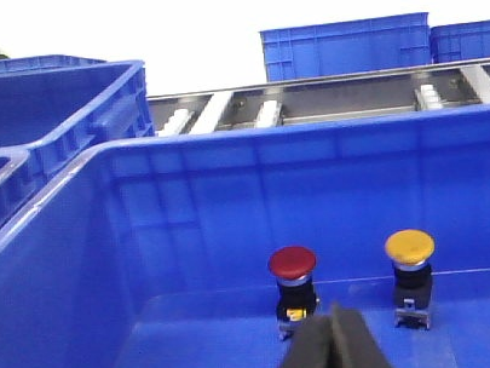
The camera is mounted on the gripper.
If you scanned the image starting at its left edge, which would you reach last, the red button near (292,263) or the orange-yellow button near (410,247)?
=> the orange-yellow button
For someone standing behind the camera and facing the same way, is the red button near (292,263) to their right or left of the orange-yellow button near (410,247)?
=> left
